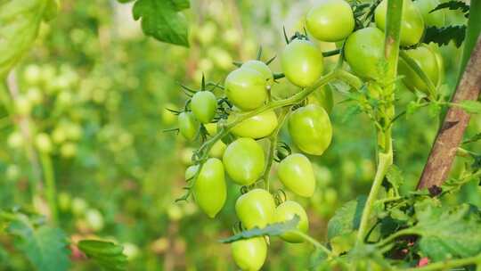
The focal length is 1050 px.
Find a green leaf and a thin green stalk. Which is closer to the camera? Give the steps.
Green leaf: pixel (264, 231), depth ≈ 62.0 cm
Thin green stalk: pixel (50, 185), depth ≈ 189.8 cm
Compare the depths: 62.0 < 189.8
Closer to the camera: green leaf
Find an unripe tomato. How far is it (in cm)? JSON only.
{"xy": [210, 187], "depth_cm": 72.7}
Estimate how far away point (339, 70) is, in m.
0.690
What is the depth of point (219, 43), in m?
2.673
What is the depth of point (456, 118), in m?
0.698
